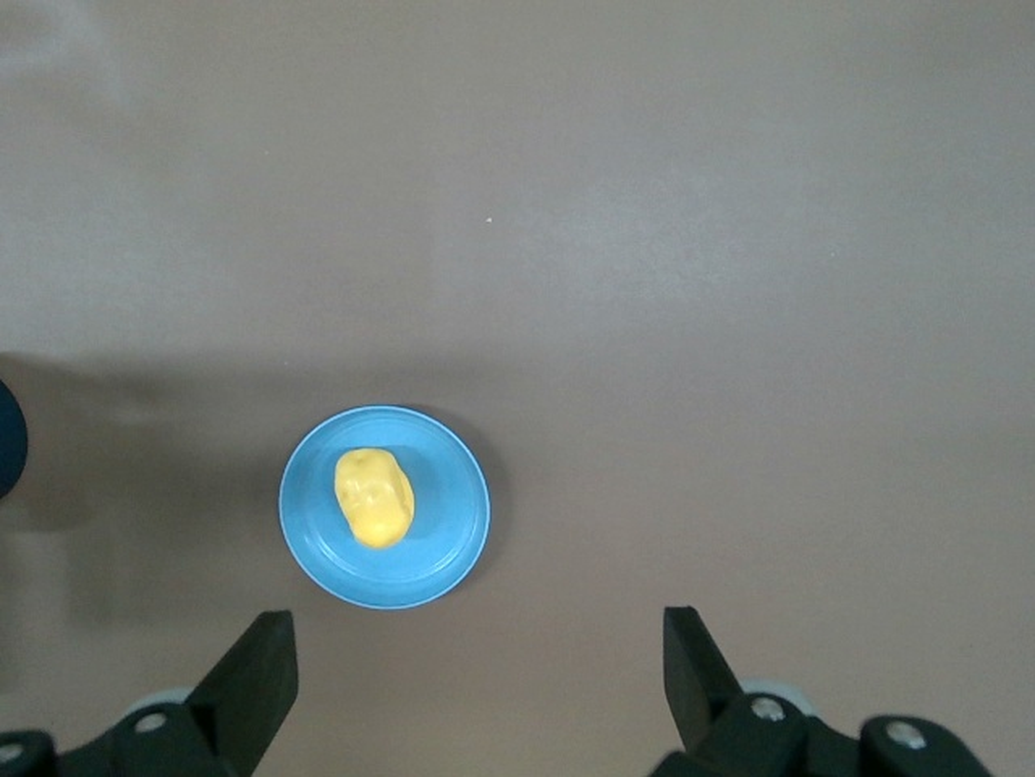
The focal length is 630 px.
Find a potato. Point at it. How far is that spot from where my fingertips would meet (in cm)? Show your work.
Where the fingertips would meet: at (480, 619), depth ~ 16.4 cm
Potato: at (375, 497), depth ~ 54.7 cm
Ahead = object depth - fingertip depth = 54.7 - 16.4 = 38.3 cm
Right of the fingertips ~ -11.6 cm
Down from the fingertips ~ 3.3 cm
Distance = sqrt(ahead**2 + right**2 + down**2) = sqrt(38.3**2 + (-11.6)**2 + 3.3**2) = 40.2 cm
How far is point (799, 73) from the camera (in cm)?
54.4
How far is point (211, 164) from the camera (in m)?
0.562
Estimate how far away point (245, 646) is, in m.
0.129
